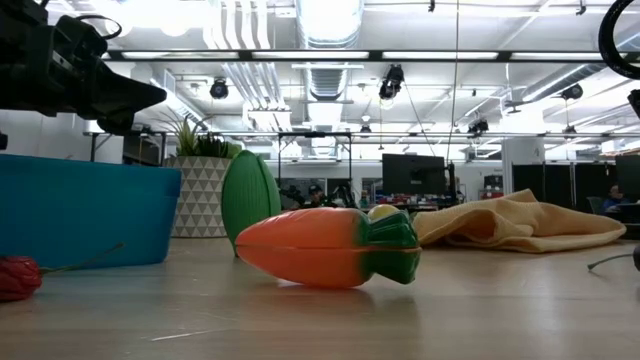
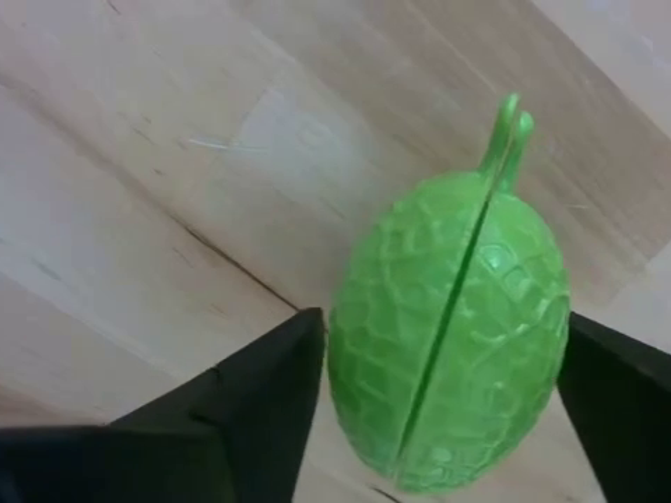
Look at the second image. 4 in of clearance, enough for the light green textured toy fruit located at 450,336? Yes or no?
yes
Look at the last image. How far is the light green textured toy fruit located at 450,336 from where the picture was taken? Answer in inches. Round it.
3
